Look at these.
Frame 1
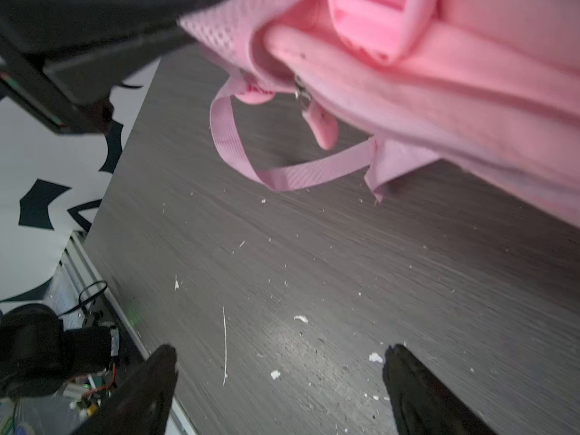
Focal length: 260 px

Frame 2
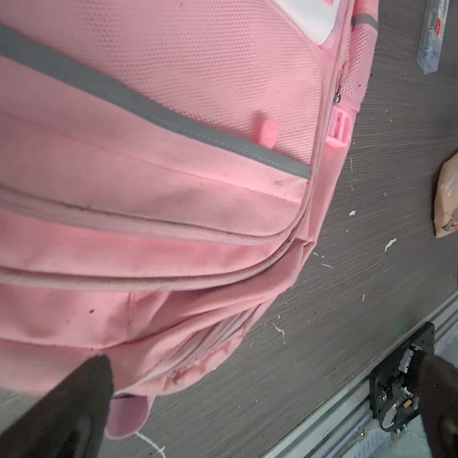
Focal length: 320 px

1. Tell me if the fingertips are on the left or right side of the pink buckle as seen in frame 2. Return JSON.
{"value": "left"}
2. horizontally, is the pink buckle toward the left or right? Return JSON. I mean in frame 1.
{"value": "right"}
